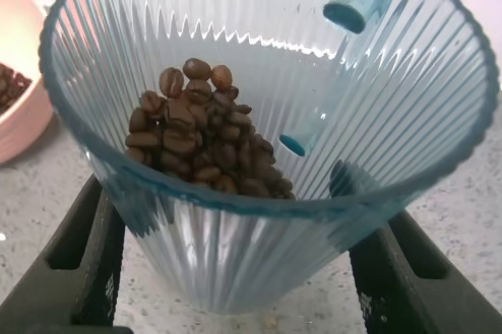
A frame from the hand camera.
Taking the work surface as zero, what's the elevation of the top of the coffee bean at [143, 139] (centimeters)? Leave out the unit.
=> 13.6
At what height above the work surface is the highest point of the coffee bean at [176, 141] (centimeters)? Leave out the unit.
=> 13.4
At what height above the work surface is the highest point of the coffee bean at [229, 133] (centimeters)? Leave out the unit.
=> 13.2
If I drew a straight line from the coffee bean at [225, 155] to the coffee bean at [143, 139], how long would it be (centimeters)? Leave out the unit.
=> 2.8
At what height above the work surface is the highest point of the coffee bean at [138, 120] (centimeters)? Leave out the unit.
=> 13.6
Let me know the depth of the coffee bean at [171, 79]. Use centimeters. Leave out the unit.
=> 12.0
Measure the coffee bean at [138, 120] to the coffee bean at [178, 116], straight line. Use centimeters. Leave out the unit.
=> 1.3
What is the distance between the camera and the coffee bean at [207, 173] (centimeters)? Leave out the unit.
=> 11.1
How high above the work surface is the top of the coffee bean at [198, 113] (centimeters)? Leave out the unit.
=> 13.5
